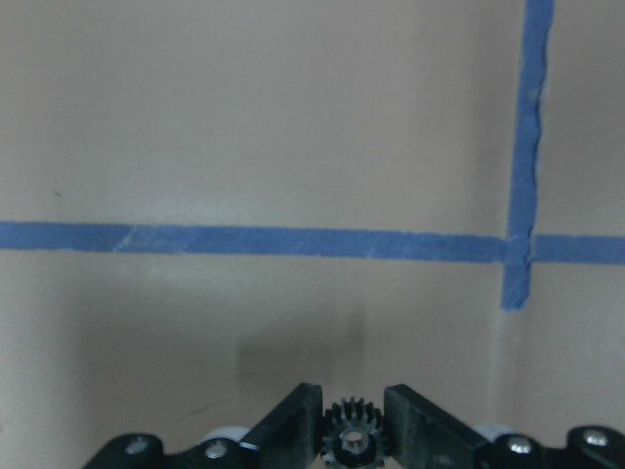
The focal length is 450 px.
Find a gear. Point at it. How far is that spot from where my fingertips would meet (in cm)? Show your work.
Where the fingertips would meet: pixel (350, 398), depth ~ 16.0 cm
Gear: pixel (350, 434), depth ~ 11.5 cm
Ahead = object depth - fingertip depth = 11.5 - 16.0 = -4.5 cm
Right of the fingertips ~ -0.4 cm
Down from the fingertips ~ -0.7 cm
Distance = sqrt(ahead**2 + right**2 + down**2) = sqrt((-4.5)**2 + (-0.4)**2 + (-0.7)**2) = 4.6 cm
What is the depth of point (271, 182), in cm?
15.9
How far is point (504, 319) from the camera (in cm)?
16.3
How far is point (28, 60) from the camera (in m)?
0.16
